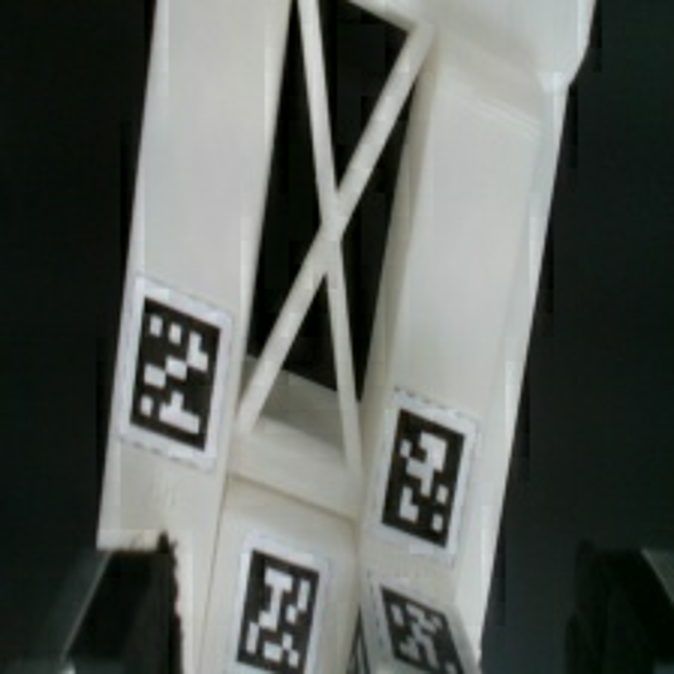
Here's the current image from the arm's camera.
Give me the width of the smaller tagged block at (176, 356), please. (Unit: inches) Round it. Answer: Approximately 1 inch.
